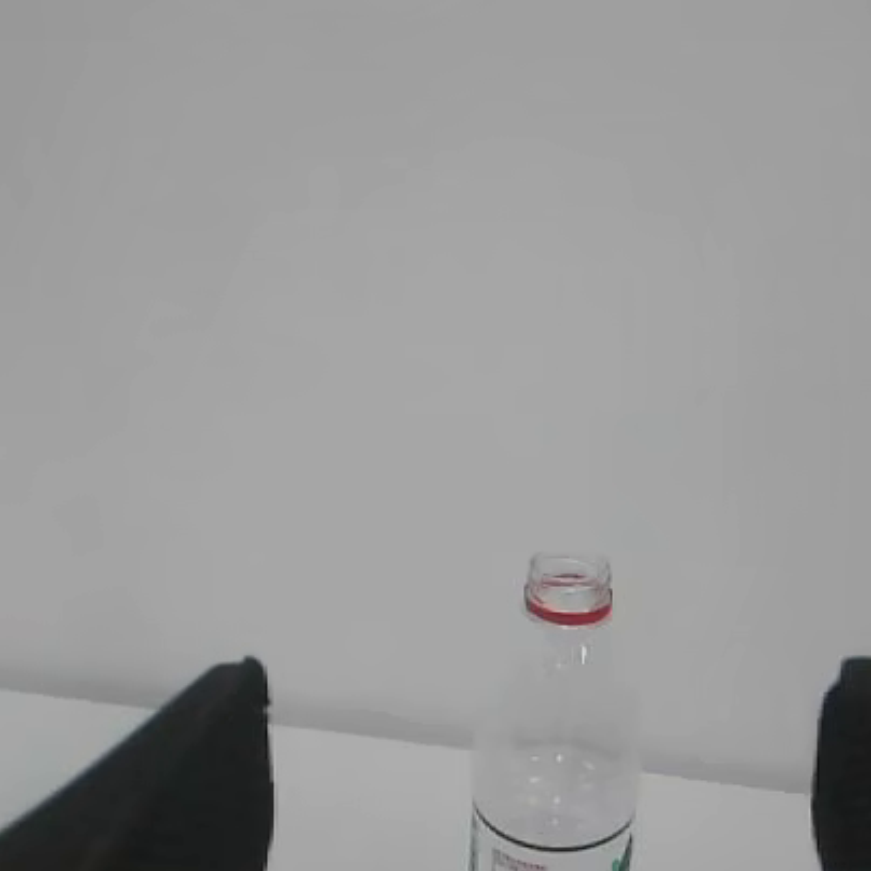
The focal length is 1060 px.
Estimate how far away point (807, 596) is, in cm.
59.4
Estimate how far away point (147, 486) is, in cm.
63.2
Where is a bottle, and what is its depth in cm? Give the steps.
Pixel: (555, 759)
Edge pixels: (474, 793), (635, 798)
Span in the image = sqrt((635 - 474)**2 + (798 - 793)**2) = 161 px
Physical span ~ 5.9 cm
Depth = focal length * physical span / span in the image = 1060 * 5.9 / 161 = 38.8 cm
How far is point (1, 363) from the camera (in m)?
0.616
